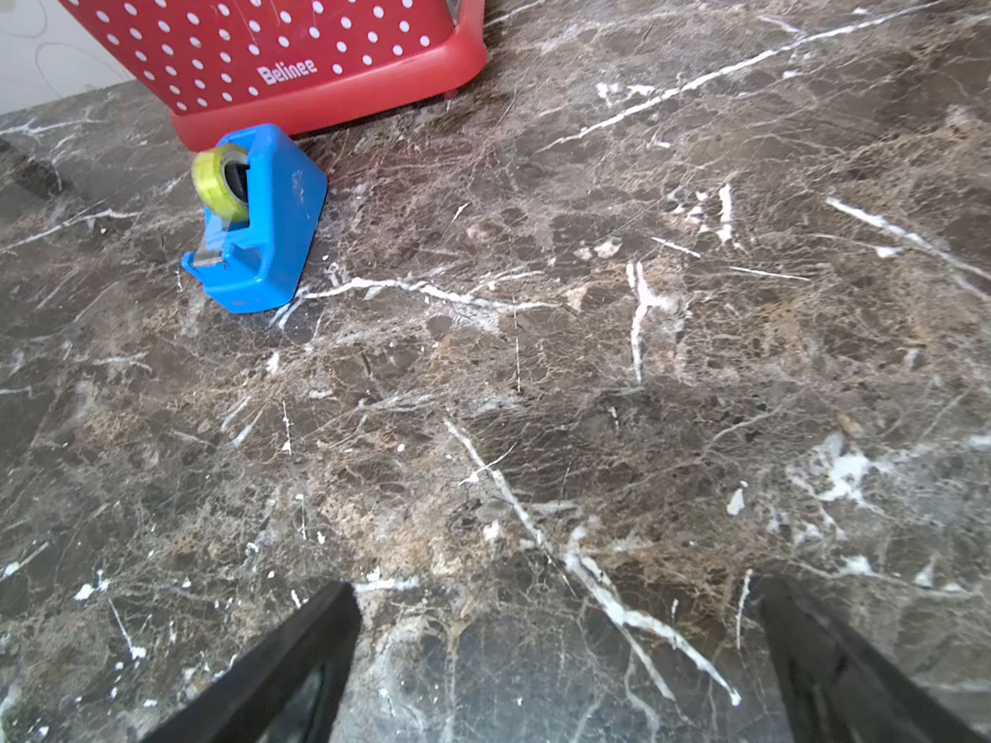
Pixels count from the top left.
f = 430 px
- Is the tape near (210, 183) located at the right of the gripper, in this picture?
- No
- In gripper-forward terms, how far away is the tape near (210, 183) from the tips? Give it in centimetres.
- 22.5 centimetres
